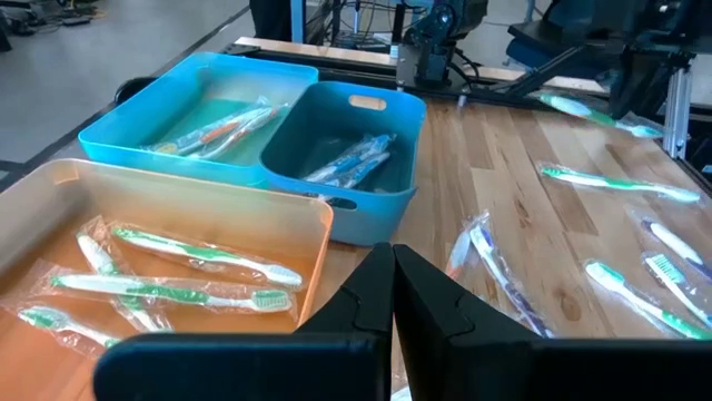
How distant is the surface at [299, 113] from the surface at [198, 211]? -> ~15.8 centimeters.
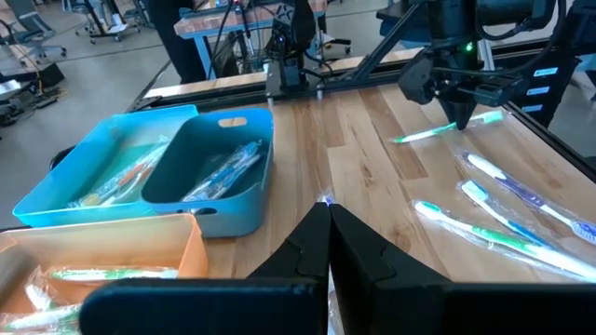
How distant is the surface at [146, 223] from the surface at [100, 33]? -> ~630.4 centimeters.
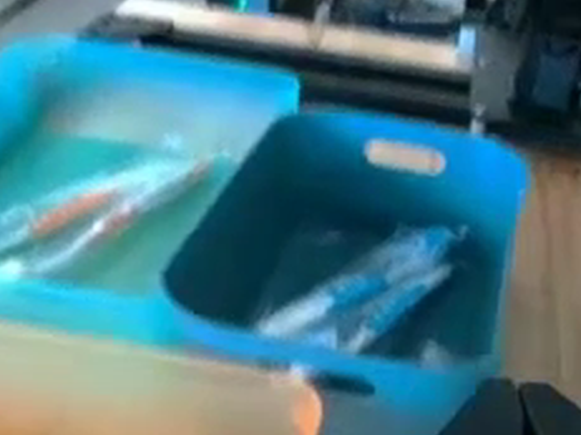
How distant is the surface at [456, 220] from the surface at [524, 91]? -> ~21.7 centimeters.
